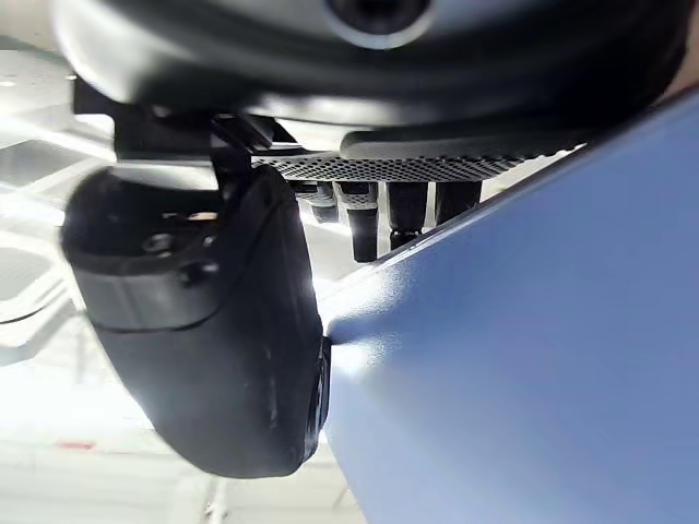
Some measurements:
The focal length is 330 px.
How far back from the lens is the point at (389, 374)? About 3.7 inches.
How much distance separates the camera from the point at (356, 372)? About 4.3 inches.
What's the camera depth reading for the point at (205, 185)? About 2.0 inches.
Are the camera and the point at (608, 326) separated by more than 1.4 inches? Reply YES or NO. YES.
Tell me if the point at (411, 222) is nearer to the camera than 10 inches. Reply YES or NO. YES.
